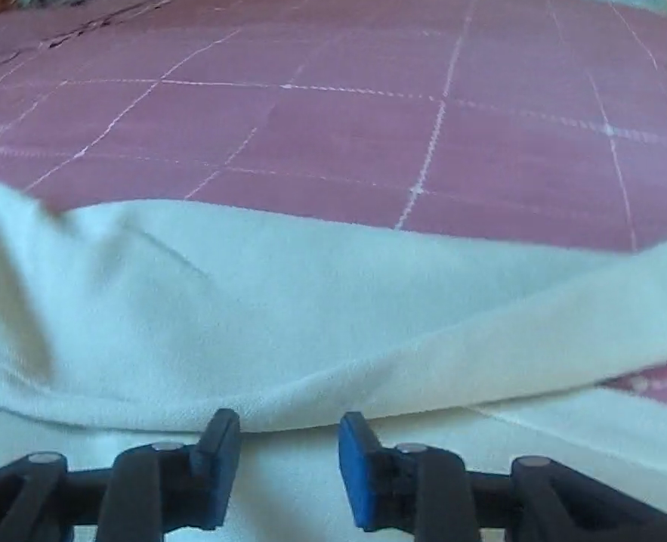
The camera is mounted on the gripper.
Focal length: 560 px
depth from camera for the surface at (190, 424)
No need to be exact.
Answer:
Roughly 20cm.
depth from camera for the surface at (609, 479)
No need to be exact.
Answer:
Roughly 20cm.
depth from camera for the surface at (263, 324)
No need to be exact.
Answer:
Roughly 27cm.
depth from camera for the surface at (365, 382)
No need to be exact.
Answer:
Roughly 20cm.
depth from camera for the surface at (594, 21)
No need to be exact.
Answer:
Roughly 84cm.
